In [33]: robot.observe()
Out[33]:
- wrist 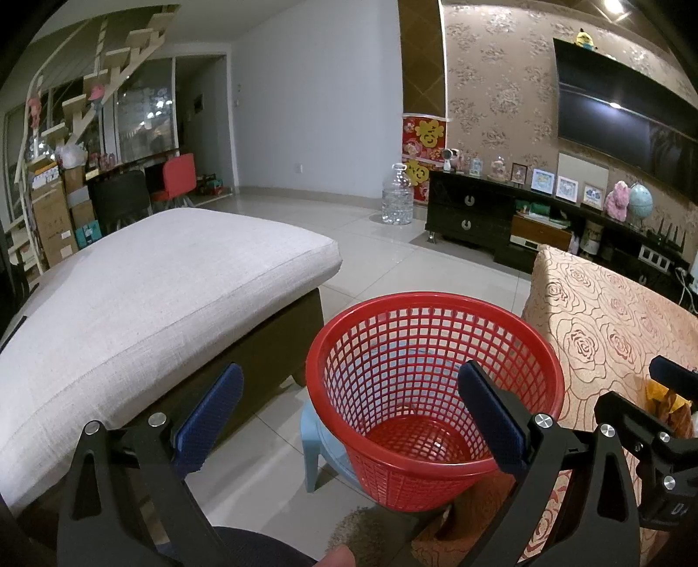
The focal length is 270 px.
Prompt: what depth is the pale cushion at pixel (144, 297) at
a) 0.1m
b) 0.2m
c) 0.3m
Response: c

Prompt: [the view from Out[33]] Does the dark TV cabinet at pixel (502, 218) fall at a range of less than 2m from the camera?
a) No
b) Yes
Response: b

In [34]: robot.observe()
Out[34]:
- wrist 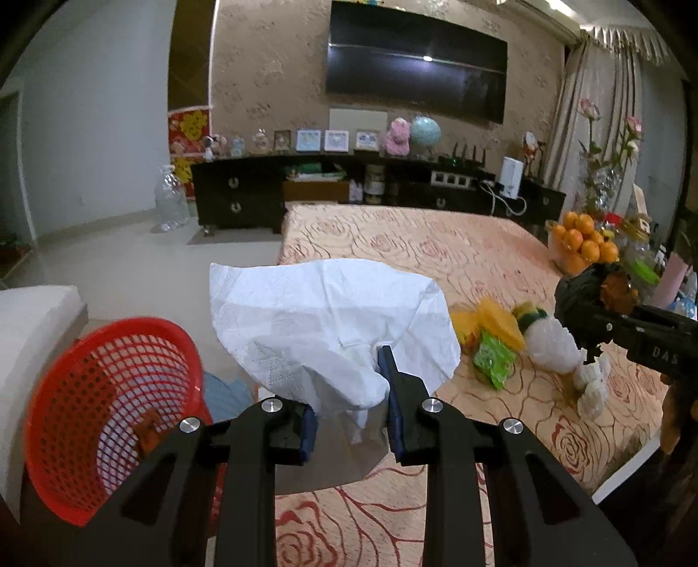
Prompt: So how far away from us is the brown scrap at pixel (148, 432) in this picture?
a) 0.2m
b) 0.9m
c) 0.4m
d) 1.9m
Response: a

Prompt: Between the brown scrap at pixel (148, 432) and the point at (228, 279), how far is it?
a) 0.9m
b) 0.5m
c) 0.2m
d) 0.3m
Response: c

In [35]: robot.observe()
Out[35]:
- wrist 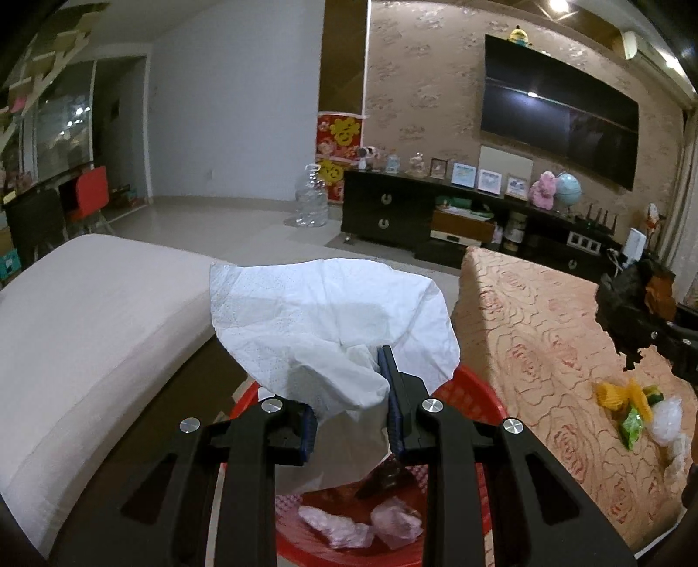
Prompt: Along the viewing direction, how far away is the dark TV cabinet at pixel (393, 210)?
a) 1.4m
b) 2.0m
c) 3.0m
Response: a

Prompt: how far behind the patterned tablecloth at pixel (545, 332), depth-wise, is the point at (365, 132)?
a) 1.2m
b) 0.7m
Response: a

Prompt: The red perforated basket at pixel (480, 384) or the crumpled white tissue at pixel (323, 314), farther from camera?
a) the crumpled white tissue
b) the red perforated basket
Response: b

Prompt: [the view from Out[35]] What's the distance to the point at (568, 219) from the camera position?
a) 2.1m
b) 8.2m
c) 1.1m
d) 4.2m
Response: c

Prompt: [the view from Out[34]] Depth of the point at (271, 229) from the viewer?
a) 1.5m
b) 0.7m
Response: a

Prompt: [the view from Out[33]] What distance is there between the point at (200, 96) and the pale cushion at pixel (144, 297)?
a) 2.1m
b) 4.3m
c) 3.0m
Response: b

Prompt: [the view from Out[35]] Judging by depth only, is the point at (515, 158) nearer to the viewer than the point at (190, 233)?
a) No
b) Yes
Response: b

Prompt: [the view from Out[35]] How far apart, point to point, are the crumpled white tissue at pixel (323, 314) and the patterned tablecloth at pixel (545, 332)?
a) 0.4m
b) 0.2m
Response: a

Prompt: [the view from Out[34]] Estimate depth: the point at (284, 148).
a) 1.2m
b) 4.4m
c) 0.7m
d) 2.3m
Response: a

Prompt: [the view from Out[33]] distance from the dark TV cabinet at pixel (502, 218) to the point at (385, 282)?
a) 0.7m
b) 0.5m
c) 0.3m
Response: a

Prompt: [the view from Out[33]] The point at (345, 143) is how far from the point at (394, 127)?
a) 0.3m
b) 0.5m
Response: b

